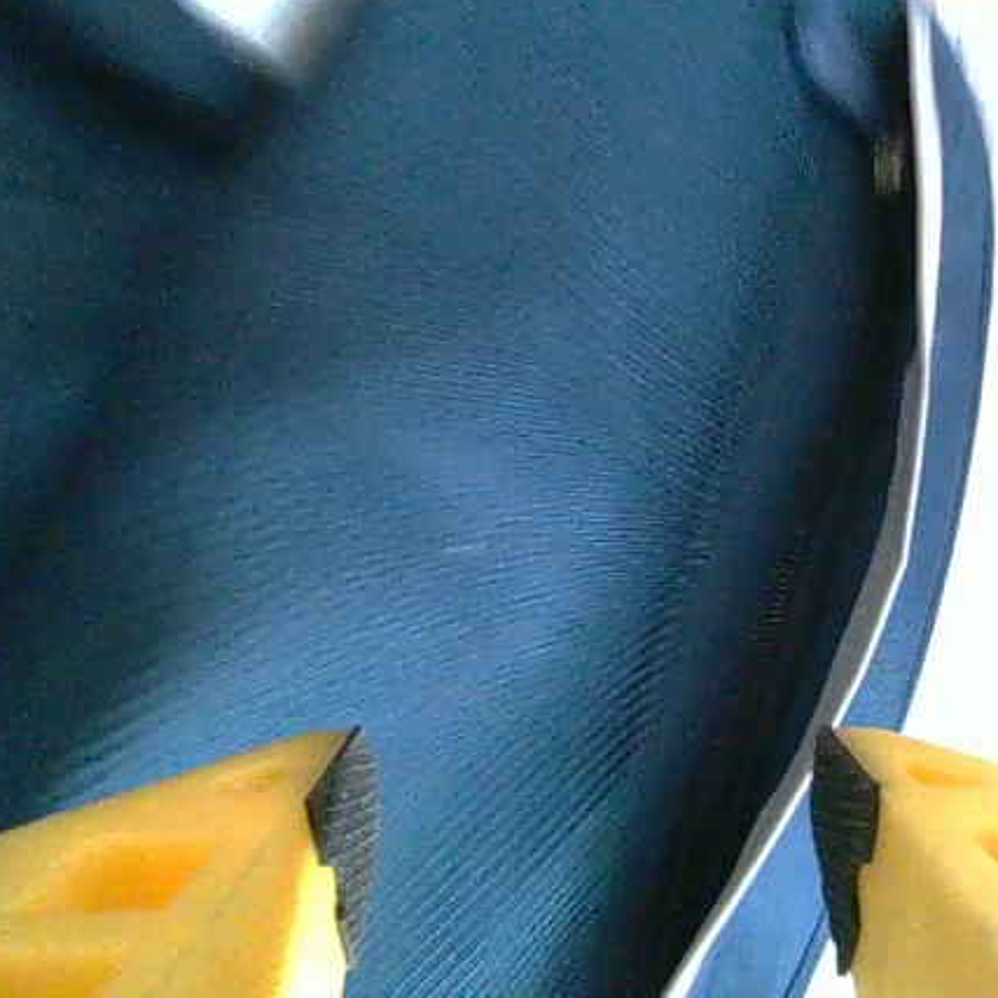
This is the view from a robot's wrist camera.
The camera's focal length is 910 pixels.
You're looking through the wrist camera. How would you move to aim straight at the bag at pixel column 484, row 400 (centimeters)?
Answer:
1.7 centimetres to the left / 1.2 centimetres up.
